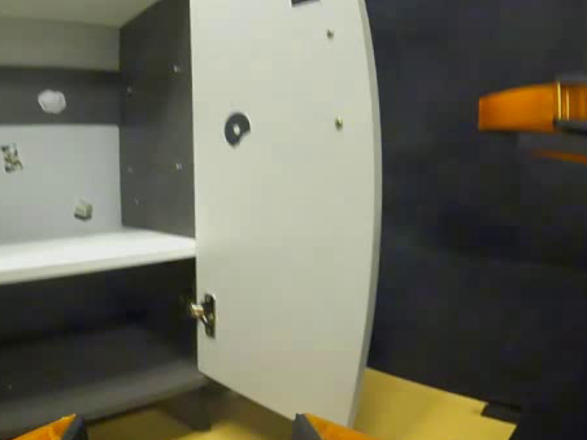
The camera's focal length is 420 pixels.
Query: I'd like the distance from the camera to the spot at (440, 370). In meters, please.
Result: 1.273 m
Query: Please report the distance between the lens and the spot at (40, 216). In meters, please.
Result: 0.583 m
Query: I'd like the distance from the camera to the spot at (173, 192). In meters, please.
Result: 0.555 m
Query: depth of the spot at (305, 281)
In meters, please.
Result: 0.386 m
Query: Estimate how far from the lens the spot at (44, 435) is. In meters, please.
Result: 0.105 m
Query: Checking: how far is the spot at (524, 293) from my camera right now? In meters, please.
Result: 1.249 m
